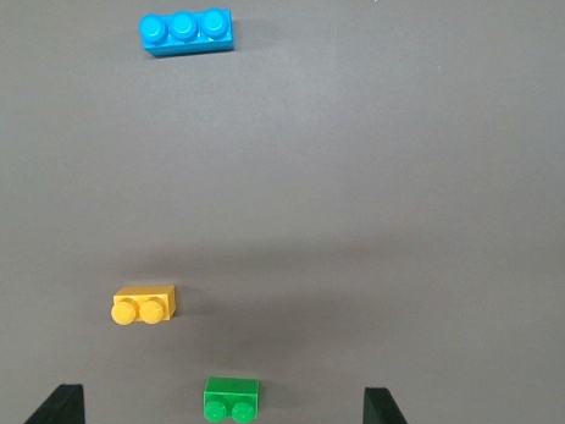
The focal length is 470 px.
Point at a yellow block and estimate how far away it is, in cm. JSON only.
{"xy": [150, 304], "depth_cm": 51.9}
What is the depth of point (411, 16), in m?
0.52
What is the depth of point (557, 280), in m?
0.56
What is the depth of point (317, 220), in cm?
55.3
